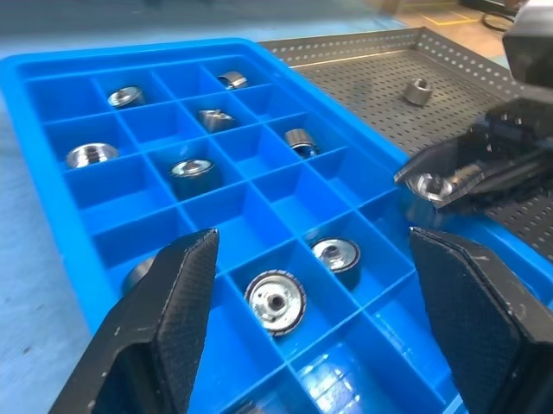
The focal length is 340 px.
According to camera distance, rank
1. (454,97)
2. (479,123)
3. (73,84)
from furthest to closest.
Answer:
1. (454,97)
2. (73,84)
3. (479,123)

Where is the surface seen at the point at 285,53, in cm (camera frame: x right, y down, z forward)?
(1.0, -21.1, 46.3)

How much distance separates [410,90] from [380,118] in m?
0.08

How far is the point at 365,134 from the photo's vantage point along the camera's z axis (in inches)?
11.00

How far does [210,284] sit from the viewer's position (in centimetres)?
9.6

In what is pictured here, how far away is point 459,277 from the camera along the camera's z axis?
75 mm

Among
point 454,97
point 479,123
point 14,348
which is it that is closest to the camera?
point 14,348

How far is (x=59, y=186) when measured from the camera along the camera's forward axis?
189mm

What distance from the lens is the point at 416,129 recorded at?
0.41 m

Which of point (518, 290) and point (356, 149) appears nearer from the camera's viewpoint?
point (518, 290)

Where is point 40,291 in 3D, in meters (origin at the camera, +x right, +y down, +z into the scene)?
(-0.139, 0.050, 0.195)

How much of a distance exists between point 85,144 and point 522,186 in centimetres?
30.4

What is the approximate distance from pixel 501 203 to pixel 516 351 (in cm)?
17.0

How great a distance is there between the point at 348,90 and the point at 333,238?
0.29 m

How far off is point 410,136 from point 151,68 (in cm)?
29.2

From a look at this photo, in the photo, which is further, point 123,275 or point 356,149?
point 356,149

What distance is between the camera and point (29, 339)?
176 millimetres

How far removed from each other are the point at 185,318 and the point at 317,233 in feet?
0.53

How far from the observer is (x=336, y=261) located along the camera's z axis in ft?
0.73

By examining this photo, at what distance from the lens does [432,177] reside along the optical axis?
8.44 inches

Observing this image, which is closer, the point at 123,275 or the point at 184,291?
the point at 184,291

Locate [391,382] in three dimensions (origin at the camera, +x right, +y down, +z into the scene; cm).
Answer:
(6.2, 9.6, 18.3)

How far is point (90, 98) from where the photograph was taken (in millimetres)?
295
